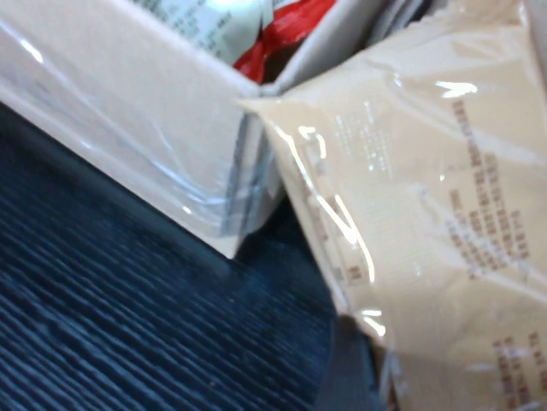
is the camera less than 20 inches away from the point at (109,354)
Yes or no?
Yes
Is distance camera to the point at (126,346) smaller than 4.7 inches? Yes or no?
No
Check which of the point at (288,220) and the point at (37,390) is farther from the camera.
The point at (288,220)
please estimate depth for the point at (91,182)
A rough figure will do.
11 inches
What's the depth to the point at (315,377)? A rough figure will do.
10 inches
